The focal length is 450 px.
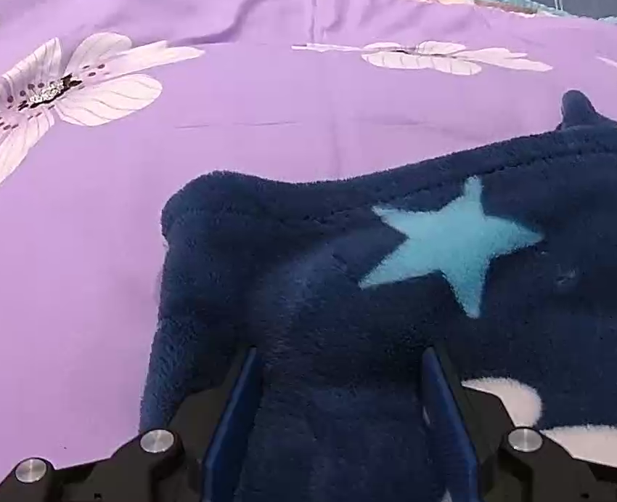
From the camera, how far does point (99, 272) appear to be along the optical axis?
6.21 inches

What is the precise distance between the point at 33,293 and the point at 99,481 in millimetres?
110

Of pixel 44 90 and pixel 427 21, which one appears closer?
pixel 44 90

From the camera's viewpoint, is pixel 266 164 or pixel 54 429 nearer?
pixel 54 429

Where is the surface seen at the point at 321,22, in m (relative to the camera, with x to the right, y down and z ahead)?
(0.013, -0.285, 0.511)

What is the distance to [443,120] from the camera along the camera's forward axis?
0.751 feet

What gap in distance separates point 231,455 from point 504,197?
0.111 metres

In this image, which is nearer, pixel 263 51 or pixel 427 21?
pixel 263 51

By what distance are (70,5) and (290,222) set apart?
44.0 cm

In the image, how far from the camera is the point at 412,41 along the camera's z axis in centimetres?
50.3

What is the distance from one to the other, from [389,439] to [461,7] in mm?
674

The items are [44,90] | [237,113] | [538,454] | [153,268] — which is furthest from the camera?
[44,90]

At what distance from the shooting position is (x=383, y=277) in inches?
4.76

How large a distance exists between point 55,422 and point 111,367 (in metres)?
0.027

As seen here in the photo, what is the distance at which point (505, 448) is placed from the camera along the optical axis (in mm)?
71

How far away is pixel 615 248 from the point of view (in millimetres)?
120

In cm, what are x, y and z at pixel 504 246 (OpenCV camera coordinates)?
(5.9, -0.1, 12.6)

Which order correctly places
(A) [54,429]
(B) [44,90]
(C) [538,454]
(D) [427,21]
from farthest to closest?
(D) [427,21] > (B) [44,90] > (A) [54,429] > (C) [538,454]

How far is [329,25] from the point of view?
0.512 metres

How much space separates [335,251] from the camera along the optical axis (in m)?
0.127

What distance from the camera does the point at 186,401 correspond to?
0.092 meters

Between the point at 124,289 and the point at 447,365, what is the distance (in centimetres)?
11.3

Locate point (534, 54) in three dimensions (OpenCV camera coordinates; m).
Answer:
(0.231, -0.205, 0.390)
